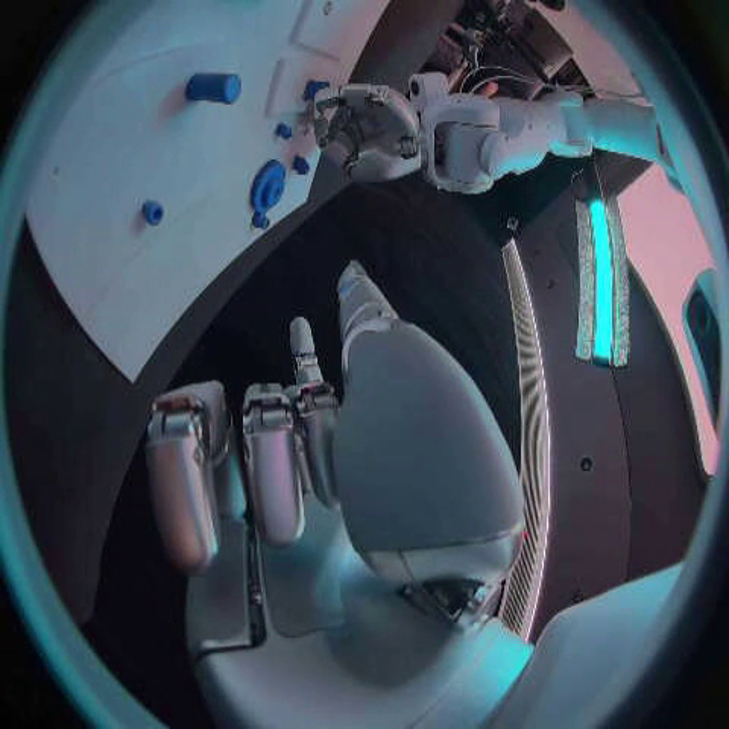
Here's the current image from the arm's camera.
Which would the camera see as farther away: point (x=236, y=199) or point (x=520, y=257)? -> point (x=520, y=257)
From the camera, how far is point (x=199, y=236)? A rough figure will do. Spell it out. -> sixteen centimetres
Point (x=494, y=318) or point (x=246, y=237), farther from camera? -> point (x=494, y=318)
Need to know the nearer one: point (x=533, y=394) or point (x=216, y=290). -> point (x=216, y=290)
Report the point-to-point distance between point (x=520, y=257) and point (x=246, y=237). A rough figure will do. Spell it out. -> three hundred eleven centimetres
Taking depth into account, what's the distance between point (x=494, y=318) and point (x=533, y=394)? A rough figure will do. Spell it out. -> fifty-eight centimetres
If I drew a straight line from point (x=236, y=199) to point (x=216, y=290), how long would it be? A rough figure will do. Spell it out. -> twelve centimetres
